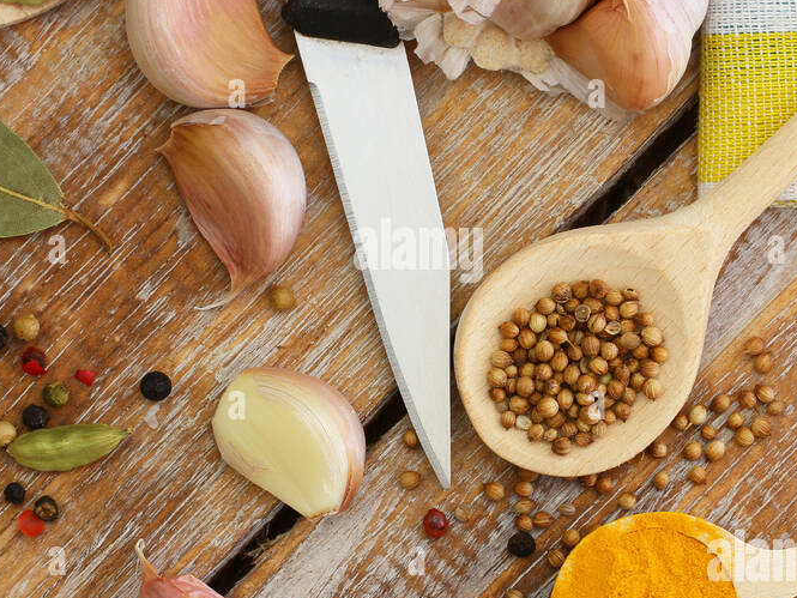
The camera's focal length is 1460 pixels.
gripper aperture needed for the cardamom pod seen at column 61, row 444 in mm?
Answer:
6 millimetres.
Work out how far the cardamom pod seen at column 61, row 444 is from the camera's viewpoint. Answer in mm.
Answer:
220 millimetres.
So how long's the cardamom pod seen at column 61, row 444 in mm?
Answer:
17 millimetres.
